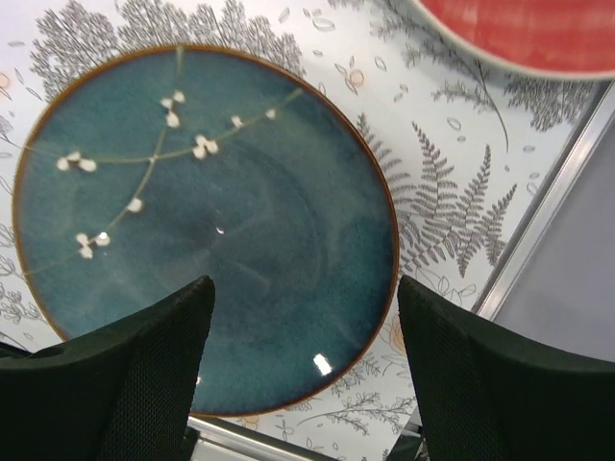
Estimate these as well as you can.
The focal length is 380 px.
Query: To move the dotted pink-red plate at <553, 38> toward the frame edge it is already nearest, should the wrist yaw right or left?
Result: left
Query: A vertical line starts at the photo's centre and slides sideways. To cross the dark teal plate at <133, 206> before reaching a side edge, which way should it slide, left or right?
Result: left
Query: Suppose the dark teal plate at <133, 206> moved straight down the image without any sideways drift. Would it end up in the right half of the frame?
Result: no
